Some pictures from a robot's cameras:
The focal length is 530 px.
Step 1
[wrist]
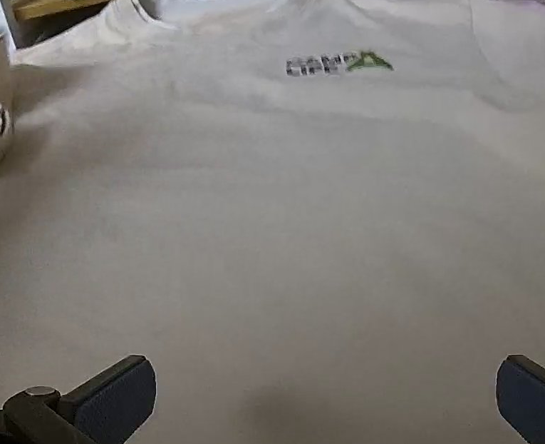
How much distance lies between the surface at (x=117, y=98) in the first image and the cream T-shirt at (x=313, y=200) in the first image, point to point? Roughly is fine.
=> 20 centimeters
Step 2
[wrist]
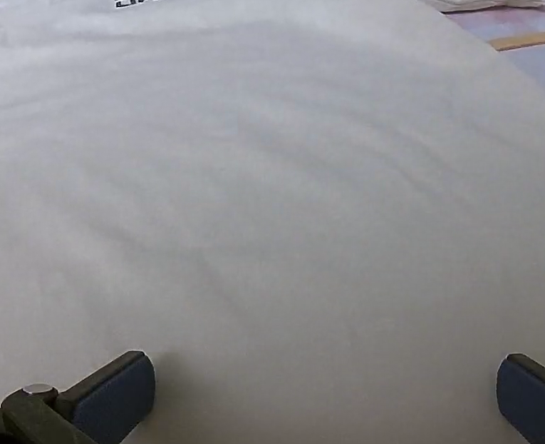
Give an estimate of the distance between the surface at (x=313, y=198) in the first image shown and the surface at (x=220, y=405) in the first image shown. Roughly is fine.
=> 12 centimeters
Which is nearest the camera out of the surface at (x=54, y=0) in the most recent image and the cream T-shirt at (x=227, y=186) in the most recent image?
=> the cream T-shirt at (x=227, y=186) in the most recent image
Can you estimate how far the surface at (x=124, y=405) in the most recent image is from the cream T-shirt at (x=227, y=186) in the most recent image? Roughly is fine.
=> 11 centimeters
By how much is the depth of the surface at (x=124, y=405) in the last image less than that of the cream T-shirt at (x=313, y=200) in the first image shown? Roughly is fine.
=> 15 centimeters
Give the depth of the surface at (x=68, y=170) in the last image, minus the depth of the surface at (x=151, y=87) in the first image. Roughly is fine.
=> -16 centimeters
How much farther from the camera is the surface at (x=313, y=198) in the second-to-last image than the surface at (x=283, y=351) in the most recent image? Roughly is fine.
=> 11 centimeters
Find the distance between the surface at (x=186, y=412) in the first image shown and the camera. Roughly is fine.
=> 18 centimeters
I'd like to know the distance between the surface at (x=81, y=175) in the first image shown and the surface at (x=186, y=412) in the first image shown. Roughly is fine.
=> 18 centimeters
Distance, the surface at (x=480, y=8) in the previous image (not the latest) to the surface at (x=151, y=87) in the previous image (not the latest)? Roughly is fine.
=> 28 centimeters
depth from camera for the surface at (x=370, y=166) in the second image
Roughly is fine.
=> 21 centimeters
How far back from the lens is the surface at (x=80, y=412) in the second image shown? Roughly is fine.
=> 9 centimeters
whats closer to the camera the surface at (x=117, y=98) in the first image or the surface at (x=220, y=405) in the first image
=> the surface at (x=220, y=405) in the first image
